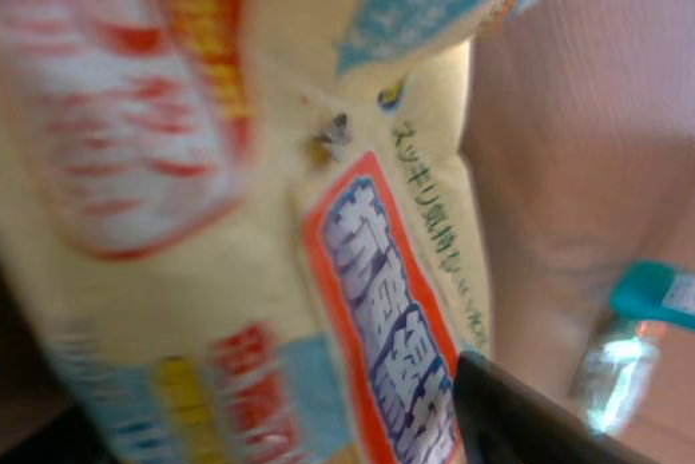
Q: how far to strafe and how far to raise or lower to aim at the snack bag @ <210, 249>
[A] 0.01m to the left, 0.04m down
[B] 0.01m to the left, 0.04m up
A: B
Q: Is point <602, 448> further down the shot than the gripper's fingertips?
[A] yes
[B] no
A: A
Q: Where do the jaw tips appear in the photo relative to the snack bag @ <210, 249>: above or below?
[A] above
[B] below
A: B
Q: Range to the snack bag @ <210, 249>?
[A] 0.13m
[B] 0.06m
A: B
